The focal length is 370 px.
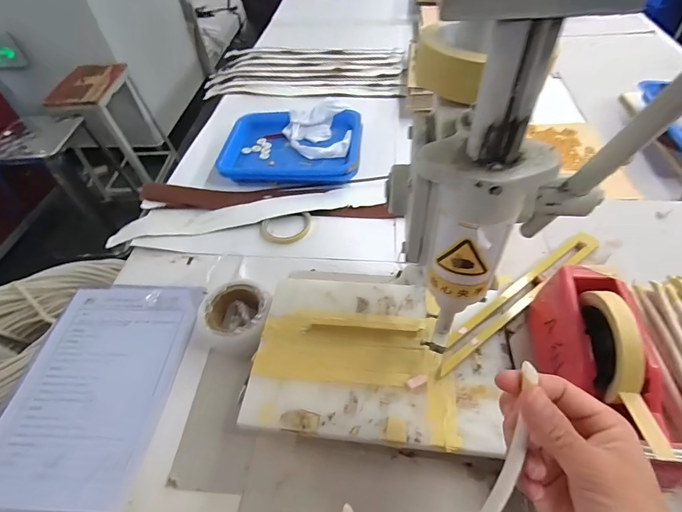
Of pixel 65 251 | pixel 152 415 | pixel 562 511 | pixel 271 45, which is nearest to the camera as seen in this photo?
pixel 562 511

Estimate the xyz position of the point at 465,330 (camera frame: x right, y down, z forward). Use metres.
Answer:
(0.148, 0.088, 0.445)

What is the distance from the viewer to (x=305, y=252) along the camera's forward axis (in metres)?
0.637

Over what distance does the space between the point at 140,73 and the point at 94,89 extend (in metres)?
0.356

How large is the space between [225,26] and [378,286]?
247.1cm

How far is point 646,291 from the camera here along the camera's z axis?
1.335ft

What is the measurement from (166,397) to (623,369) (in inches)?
19.72

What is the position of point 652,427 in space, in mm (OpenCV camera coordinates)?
(245, 135, 294)

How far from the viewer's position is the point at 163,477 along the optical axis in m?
0.421

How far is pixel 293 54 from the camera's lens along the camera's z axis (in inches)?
43.67

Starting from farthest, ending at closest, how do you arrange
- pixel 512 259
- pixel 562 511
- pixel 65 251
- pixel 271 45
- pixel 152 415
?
pixel 65 251
pixel 271 45
pixel 512 259
pixel 152 415
pixel 562 511

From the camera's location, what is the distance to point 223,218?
68.4 centimetres

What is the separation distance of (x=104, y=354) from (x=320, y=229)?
375mm

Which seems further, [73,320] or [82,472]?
[73,320]

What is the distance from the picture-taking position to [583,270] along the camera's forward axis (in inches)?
15.27

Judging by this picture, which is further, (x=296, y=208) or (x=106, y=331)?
(x=296, y=208)

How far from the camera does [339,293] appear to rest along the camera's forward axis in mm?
509

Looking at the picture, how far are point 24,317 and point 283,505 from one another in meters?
0.800

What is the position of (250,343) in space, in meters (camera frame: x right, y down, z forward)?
(-0.120, 0.115, 0.495)

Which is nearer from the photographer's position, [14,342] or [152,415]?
[152,415]

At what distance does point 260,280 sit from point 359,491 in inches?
12.82

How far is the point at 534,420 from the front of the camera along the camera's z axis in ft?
0.722

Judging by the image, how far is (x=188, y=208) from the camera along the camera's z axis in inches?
27.41
